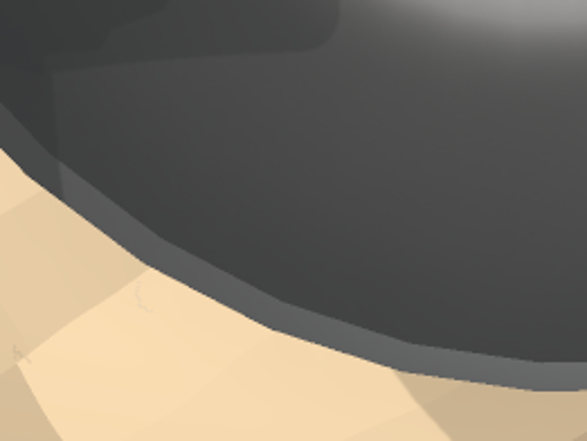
Of the two, the point at x=556, y=309 and the point at x=111, y=390, which one is farther back? Reply in plain English. Looks like the point at x=111, y=390.
Would you say the point at x=556, y=118 or the point at x=57, y=381 is farther from the camera? Reply in plain English. The point at x=57, y=381 sits farther back.
How far into the scene is the point at x=115, y=268, counting from the camera? Reply in plain English. Somewhere near 5.4 inches.
Need the farther of the point at x=374, y=190 and the point at x=324, y=415 from the camera. Reply in plain English. The point at x=324, y=415 lies farther out.
Give an estimate of the distance between the point at x=556, y=309 and the point at x=324, y=415. Reply in plain English. Close to 1.8 inches.
How far is the point at x=57, y=381 to the point at x=111, y=390? Reply in plain English. The distance is about 0.3 inches.
